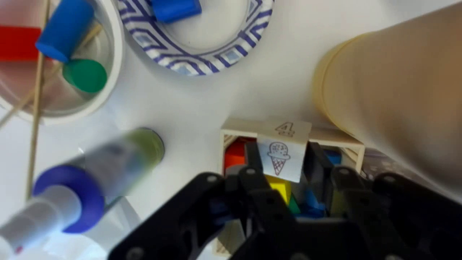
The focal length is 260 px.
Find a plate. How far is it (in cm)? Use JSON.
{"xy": [197, 45], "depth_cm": 27.9}
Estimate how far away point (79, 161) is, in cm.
19.1
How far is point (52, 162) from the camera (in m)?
0.33
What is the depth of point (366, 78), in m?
0.17
